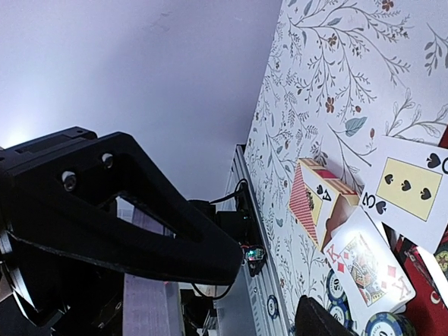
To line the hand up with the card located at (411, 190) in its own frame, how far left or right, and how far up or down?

Right: 130 mm / up: 21 mm.

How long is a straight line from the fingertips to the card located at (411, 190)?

About 146 mm.

